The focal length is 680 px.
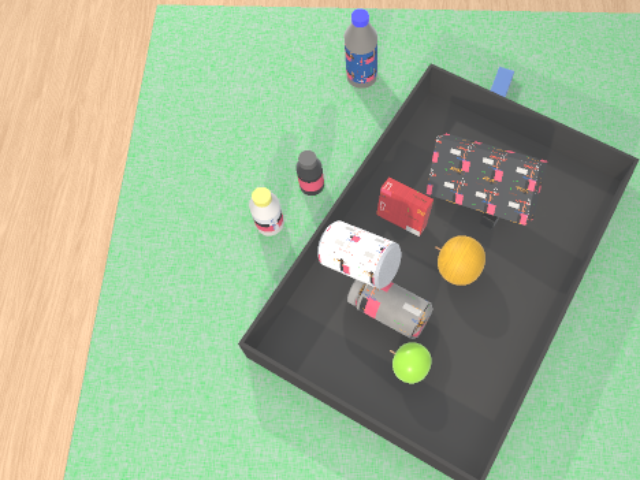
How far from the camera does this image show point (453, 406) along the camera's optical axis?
1.025 meters

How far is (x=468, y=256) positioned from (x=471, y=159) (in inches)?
6.47

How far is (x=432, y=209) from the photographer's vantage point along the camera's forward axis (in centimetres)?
116.8

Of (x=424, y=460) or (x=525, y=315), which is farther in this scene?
(x=525, y=315)

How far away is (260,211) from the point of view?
1.105 meters

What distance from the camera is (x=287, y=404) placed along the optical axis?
1.051 metres

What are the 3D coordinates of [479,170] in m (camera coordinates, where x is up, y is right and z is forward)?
(0.113, 0.258, 1.087)

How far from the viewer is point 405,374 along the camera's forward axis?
100.3cm

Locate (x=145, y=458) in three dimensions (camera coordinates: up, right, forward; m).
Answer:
(-0.321, -0.254, 1.035)

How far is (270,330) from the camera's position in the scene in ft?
3.608

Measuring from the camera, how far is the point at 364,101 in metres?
1.277

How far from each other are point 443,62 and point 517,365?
0.606m

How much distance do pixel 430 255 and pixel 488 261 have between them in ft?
0.325

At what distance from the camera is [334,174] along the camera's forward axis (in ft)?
3.988

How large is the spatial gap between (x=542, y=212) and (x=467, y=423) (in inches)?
15.27

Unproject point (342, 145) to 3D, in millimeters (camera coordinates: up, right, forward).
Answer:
(171, 42, 1240)

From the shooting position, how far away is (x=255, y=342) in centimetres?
106.8

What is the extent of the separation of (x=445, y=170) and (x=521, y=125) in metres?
0.193

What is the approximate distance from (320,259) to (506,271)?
31.5 centimetres
